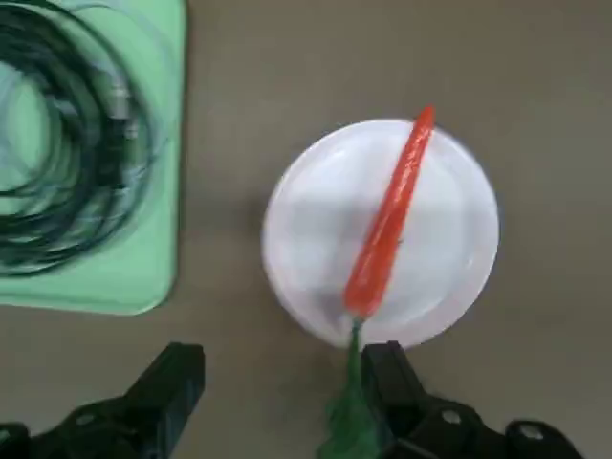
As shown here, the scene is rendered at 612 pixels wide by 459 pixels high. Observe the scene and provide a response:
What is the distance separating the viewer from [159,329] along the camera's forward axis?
1.027 ft

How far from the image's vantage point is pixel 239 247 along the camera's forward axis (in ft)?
0.995

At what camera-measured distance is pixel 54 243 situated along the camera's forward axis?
0.932 ft

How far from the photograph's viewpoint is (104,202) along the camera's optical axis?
0.913 feet

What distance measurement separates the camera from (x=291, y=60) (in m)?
0.280

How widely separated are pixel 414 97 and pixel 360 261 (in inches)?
5.34

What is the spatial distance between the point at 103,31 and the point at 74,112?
0.210 ft

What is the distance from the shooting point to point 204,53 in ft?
0.910

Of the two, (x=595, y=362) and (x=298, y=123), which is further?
(x=595, y=362)

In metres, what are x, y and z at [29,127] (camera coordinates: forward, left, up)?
(0.282, 0.215, 0.081)

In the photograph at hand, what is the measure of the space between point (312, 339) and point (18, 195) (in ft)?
0.862

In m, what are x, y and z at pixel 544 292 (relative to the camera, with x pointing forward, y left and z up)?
(0.318, -0.204, -0.051)

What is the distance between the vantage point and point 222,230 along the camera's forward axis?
11.84 inches

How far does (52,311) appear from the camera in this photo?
0.308 m

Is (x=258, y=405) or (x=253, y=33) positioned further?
(x=258, y=405)

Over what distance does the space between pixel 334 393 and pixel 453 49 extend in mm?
301

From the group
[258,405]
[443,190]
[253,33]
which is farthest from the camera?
[258,405]

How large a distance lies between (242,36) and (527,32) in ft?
0.714

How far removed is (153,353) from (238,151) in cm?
18.7

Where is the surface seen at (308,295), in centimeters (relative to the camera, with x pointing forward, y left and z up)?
(30.4, 0.0, -5.0)

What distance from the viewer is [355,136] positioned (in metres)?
0.278

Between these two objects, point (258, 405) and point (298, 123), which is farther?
point (258, 405)

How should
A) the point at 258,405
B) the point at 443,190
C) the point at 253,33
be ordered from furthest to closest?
1. the point at 258,405
2. the point at 443,190
3. the point at 253,33
